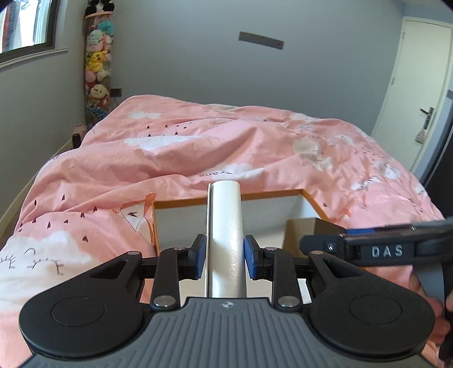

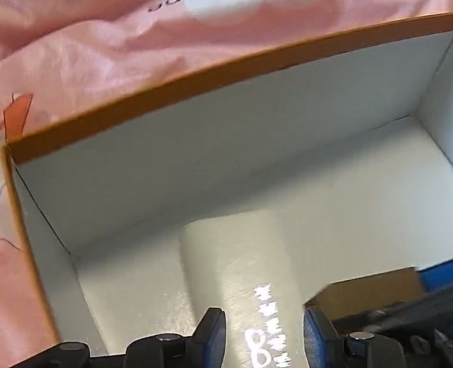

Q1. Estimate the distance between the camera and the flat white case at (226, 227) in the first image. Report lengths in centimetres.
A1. 15.0 centimeters

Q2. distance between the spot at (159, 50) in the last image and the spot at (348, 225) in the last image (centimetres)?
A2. 19.4 centimeters

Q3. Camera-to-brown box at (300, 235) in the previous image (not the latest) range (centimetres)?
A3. 18.9 centimeters

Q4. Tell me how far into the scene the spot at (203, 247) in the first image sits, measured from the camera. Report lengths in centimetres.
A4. 12.8 centimeters

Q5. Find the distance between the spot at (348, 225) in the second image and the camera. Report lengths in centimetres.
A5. 28.2 centimeters

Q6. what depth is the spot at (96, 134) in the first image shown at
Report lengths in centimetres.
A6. 58.2 centimeters

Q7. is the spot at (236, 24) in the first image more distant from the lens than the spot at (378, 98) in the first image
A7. no

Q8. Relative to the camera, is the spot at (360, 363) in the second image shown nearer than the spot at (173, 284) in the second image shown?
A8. yes

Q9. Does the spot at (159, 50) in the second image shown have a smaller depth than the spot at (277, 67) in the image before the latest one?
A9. yes

